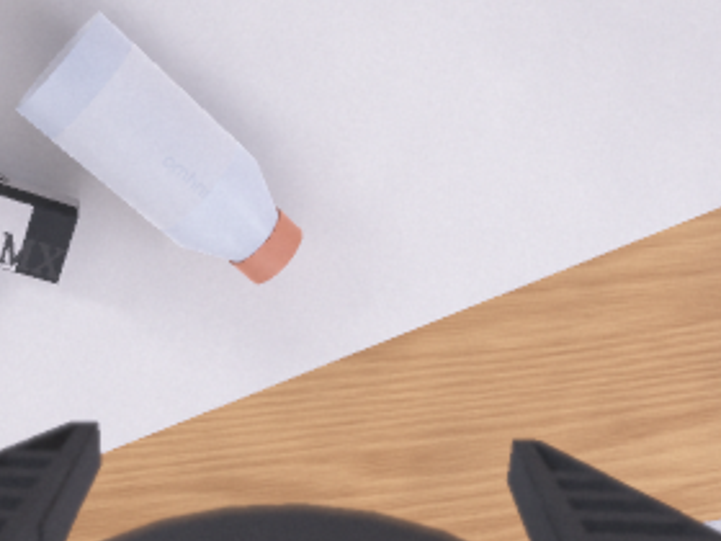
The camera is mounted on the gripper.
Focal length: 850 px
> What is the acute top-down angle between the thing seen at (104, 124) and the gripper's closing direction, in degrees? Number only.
44
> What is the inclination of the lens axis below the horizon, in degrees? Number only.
63
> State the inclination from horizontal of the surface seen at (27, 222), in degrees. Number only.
0
